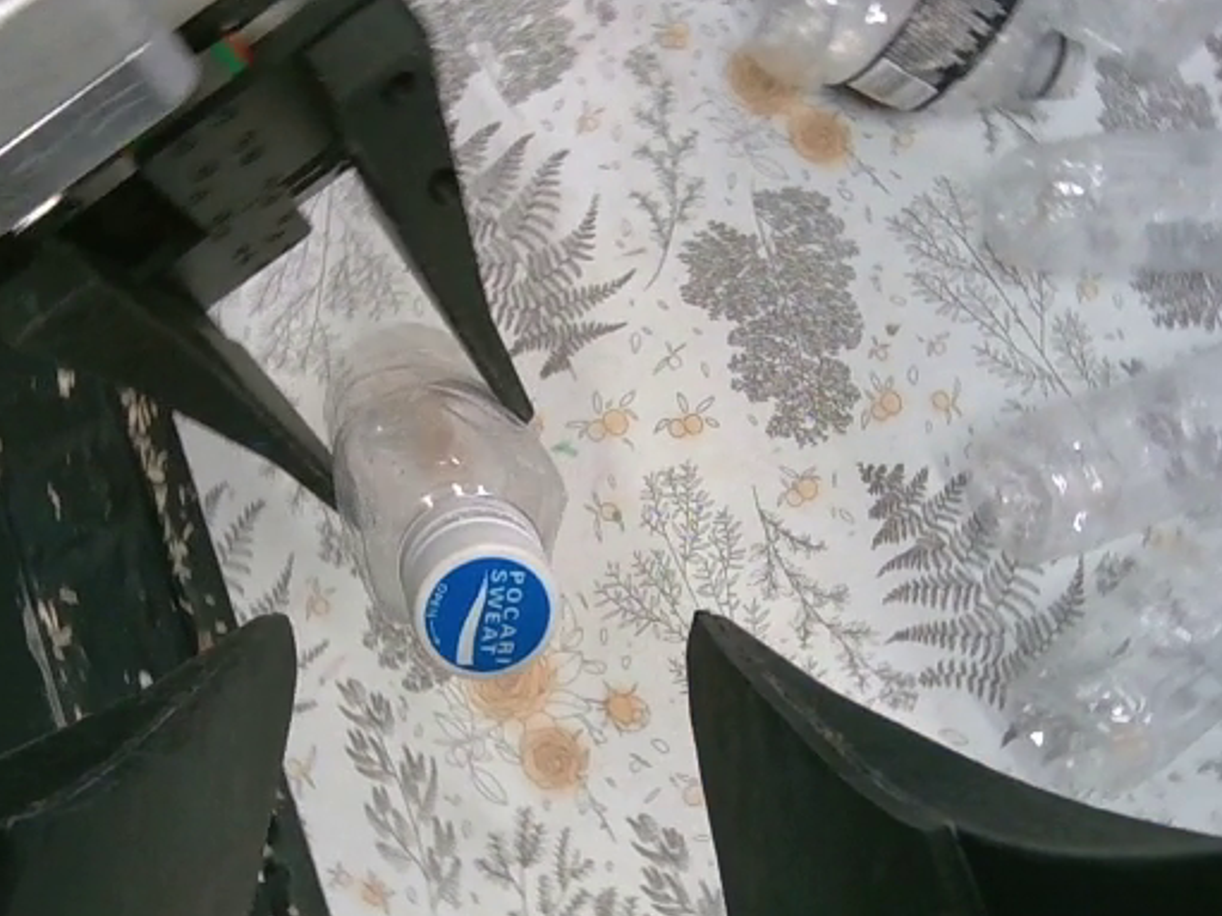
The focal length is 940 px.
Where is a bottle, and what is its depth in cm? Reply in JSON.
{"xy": [453, 496], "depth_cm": 20.4}
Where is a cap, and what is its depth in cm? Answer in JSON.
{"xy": [479, 584], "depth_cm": 18.0}
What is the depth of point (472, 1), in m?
0.49
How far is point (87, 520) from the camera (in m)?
0.44
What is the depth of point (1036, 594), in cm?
43.2
